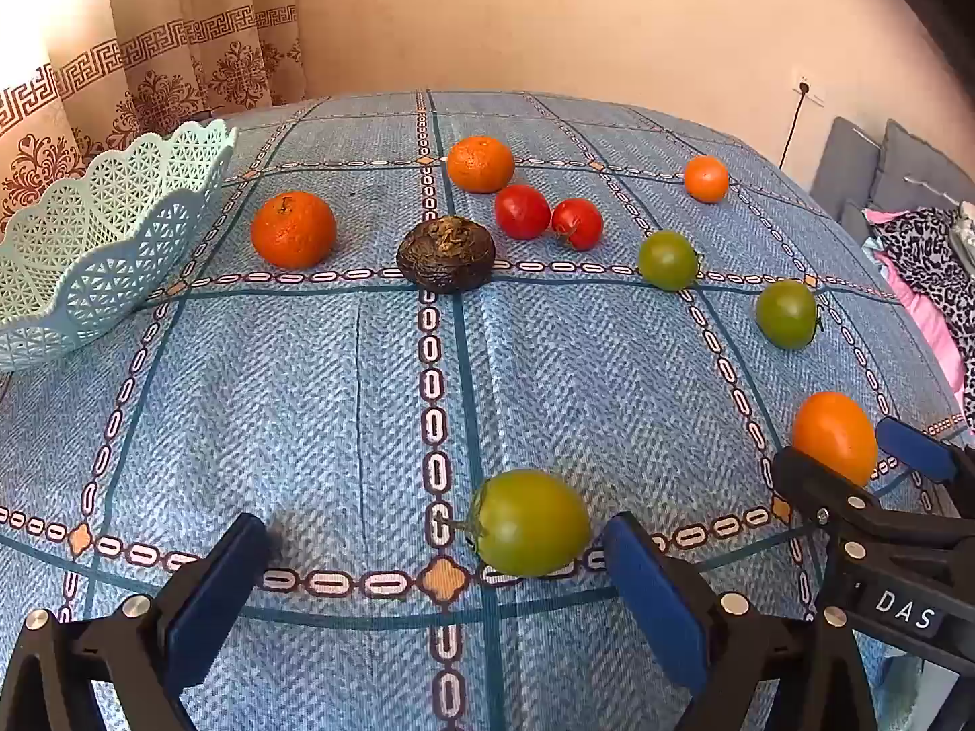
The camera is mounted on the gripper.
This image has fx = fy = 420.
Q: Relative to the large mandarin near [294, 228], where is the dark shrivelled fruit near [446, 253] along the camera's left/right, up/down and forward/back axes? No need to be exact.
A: Right 6 centimeters / down 2 centimeters / back 0 centimeters
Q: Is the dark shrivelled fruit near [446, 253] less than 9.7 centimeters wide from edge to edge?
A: Yes
